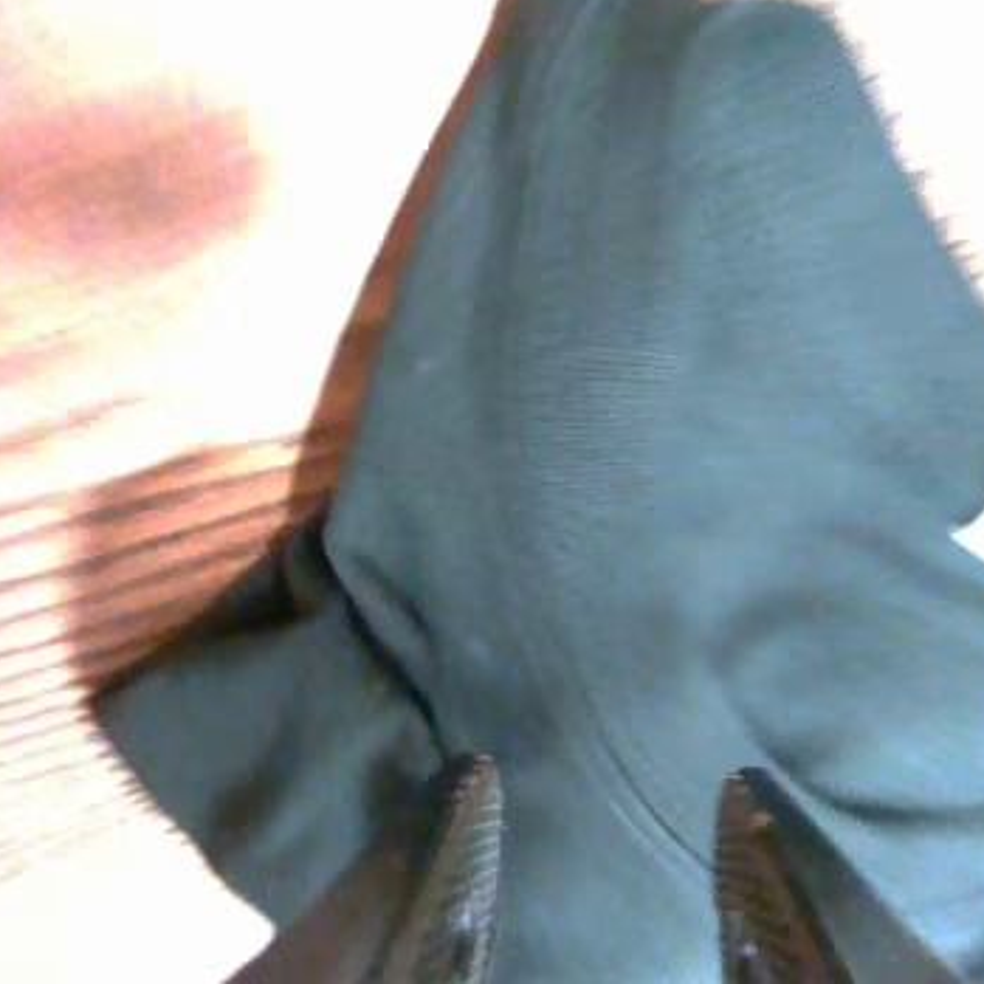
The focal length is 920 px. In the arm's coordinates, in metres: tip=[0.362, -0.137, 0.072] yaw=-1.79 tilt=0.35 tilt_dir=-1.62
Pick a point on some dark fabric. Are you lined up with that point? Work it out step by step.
Dark fabric: pixel (649, 599)
Spot straight below the gripper: (464, 519)
Gap right in the picture ≈ 0.032 m
Gap up in the picture ≈ -0.019 m
Picture right, in the arm's axes = (cos(yaw), sin(yaw)) = (cos(-1.79), sin(-1.79)) = (-0.217, -0.976)
Picture up, in the arm's axes = (-sin(yaw), cos(yaw)) = (0.976, -0.217)
Move = gap right · picture right + gap up · picture up = 0.032 · (-0.217, -0.976) + (-0.019) · (0.976, -0.217) = (-0.025, -0.027) m
New position = tip + move = (0.362, -0.137) + (-0.025, -0.027) = (0.337, -0.164) m
Length of the move = √((-0.025)² + (-0.027)²) = 0.037 m
Lined up (within 0.02 m)? 0.037 ≥ 0.02, so no
